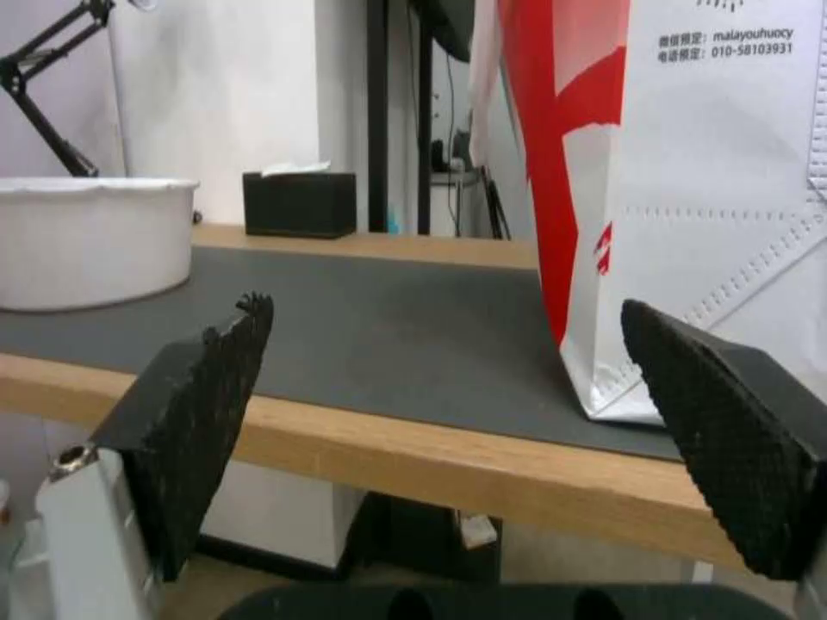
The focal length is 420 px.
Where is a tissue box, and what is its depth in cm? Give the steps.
Location: (302, 203)
Edge pixels: (244, 205), (355, 205)
Apparent size = 355 − 244 = 111 px
Actual size ≈ 22.5 cm
Depth = focal length × actual size / apparent size = 420 × 22.5 / 111 = 85.1 cm
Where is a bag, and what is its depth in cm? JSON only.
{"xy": [673, 117], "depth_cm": 23.2}
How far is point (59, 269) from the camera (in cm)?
40.8
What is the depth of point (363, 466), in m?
0.26
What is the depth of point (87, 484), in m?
0.07
